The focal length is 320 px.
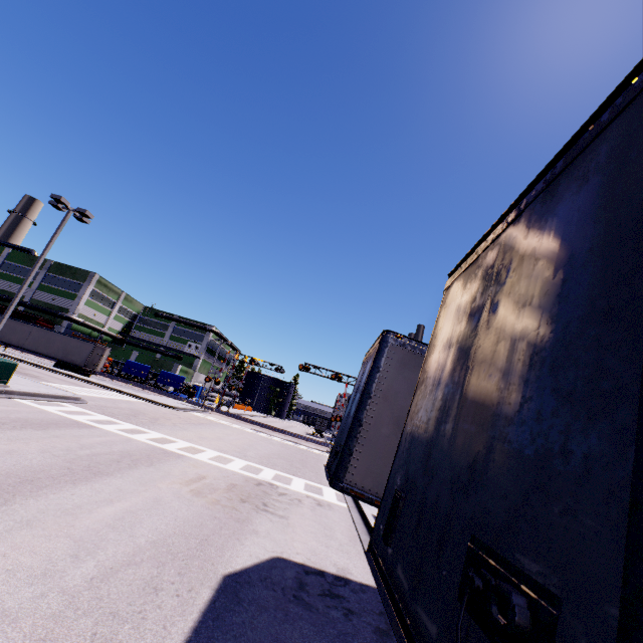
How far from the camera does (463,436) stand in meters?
1.82

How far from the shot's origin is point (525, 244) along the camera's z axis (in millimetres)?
1968

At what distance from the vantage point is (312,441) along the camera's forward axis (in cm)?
3903

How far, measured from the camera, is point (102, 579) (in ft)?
13.9

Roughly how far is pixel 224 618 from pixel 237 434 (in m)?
22.5

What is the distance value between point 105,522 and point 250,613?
10.3 ft

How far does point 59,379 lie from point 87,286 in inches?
1345

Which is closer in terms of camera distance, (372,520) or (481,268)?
(481,268)

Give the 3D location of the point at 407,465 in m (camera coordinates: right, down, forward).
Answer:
(0.69, 1.16, 2.58)

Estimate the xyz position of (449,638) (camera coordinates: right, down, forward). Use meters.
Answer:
(0.51, 1.27, 1.29)

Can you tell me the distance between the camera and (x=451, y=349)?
8.50 ft

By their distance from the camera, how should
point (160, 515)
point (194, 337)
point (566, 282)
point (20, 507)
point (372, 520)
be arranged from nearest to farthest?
point (566, 282) < point (20, 507) < point (160, 515) < point (372, 520) < point (194, 337)

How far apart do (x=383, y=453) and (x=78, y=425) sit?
12638 mm

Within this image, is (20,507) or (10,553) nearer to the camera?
(10,553)

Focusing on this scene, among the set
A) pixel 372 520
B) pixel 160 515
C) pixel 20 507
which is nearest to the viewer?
pixel 20 507

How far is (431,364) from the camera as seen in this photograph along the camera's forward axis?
299 cm

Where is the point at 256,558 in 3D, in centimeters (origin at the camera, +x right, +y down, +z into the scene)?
(-123, 450, 612)

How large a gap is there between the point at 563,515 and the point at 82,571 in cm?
581

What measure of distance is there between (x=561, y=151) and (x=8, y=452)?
11228mm

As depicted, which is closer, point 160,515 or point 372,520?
point 160,515

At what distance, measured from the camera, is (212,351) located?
236ft

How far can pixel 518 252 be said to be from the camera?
2023 millimetres

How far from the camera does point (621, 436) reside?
2.95ft
